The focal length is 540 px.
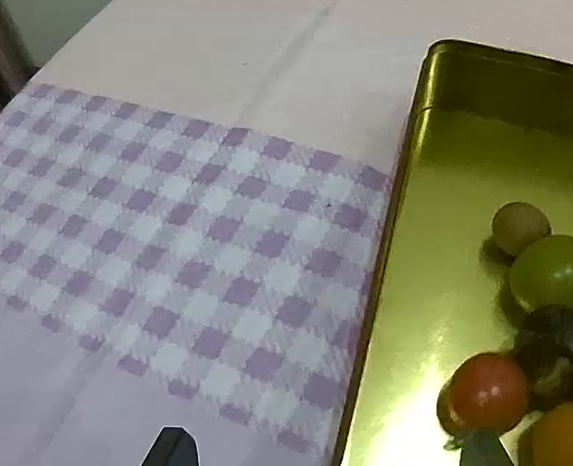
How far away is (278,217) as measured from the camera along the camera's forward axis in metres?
0.251

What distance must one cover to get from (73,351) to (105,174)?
100 mm

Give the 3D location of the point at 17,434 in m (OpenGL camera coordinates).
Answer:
(-0.119, -0.084, -0.204)

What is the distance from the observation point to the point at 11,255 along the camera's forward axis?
258 millimetres

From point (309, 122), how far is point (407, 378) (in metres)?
0.145

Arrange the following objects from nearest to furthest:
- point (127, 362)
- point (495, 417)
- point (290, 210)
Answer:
point (495, 417) → point (127, 362) → point (290, 210)

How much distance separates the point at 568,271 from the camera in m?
0.189

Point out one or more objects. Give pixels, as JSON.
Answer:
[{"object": "gold tin tray", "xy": [411, 194]}]

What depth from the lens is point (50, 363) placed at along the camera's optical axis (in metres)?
0.222

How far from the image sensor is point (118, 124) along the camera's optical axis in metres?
0.300

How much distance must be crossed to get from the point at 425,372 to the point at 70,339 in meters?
0.155

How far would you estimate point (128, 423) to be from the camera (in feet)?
0.667

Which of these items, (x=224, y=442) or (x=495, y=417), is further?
(x=224, y=442)

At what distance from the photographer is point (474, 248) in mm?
232

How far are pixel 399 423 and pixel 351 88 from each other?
0.186m

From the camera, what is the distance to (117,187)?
27.4cm

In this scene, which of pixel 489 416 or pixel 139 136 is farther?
pixel 139 136

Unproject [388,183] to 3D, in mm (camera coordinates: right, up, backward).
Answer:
(49, 24, -256)
